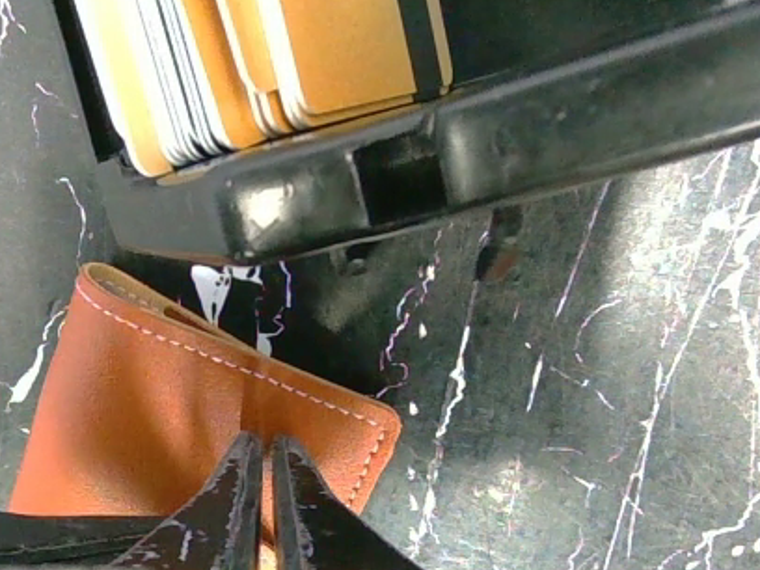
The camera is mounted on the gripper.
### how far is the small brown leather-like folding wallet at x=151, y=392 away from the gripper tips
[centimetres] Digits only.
2.8

